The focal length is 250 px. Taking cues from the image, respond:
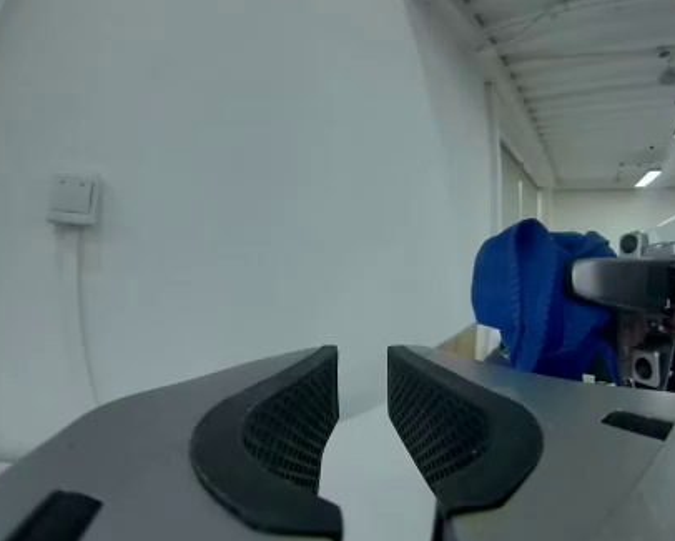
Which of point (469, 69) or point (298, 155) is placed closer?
point (298, 155)

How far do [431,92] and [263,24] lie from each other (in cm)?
79.5

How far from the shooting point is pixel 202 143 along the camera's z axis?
427mm

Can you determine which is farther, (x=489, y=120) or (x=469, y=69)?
(x=489, y=120)

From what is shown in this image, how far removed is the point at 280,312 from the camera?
59.8cm

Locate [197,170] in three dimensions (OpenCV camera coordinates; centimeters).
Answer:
(-27.7, -18.5, 43.3)

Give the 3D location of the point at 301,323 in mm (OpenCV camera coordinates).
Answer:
(-90, 136, 643)

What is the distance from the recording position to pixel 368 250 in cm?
75.8

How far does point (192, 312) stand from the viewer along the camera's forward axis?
47.4 cm

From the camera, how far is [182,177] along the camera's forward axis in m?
0.419

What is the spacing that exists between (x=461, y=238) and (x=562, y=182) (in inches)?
196.78

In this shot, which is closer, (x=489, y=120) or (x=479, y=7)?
(x=479, y=7)

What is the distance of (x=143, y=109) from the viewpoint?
0.343 m

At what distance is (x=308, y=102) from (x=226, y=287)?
48.6cm

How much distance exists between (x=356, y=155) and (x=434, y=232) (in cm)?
51.7

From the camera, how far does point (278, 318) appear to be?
0.598m

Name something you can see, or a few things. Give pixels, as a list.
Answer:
- cloth [532, 292]

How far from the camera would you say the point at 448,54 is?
974mm
